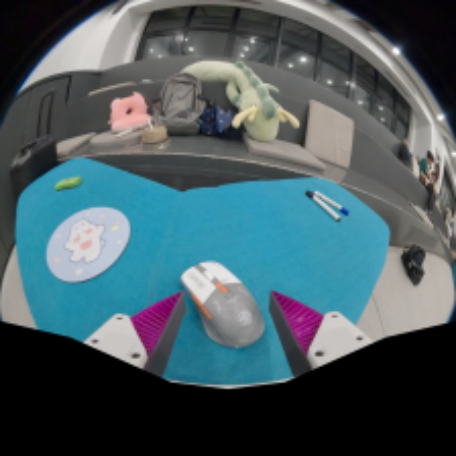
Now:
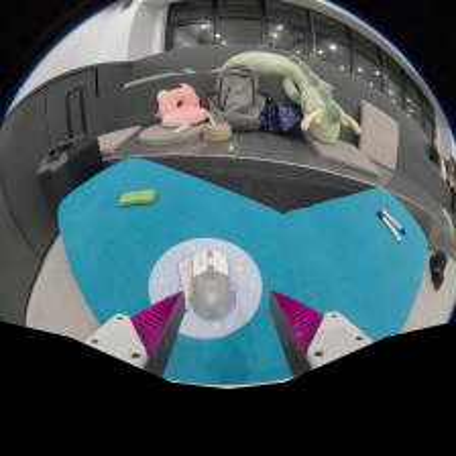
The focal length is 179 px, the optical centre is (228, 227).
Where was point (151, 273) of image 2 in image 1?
[54, 233]
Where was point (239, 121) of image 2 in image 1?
[176, 124]
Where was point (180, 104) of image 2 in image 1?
[129, 111]
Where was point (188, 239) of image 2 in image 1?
[87, 209]
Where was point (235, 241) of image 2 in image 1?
[122, 209]
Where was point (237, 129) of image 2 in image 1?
[175, 133]
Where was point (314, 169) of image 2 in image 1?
[239, 161]
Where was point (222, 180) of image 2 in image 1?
[150, 176]
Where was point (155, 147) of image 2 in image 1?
[99, 149]
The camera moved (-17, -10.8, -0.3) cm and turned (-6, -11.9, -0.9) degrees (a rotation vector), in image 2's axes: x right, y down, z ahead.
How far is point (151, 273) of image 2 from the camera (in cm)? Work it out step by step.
Same point in image 1: (54, 233)
Lens distortion: too large to triangulate
Depth by eye ≈ 30.5 cm
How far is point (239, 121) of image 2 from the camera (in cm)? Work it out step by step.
Same point in image 1: (176, 124)
Lens distortion: too large to triangulate
Depth by eye ≈ 87.3 cm
